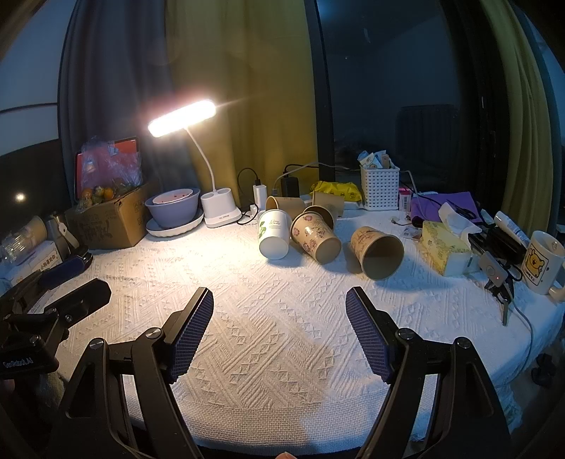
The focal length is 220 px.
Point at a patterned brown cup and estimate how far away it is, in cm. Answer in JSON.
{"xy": [316, 238], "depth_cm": 35.3}
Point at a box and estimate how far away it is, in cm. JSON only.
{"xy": [113, 222], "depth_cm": 43.8}
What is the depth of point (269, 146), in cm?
56.3
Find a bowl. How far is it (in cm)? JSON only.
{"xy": [173, 208], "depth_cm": 50.8}
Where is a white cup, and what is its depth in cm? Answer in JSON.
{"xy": [273, 234], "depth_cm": 38.3}
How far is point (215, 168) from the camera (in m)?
0.572
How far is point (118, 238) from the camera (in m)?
0.459
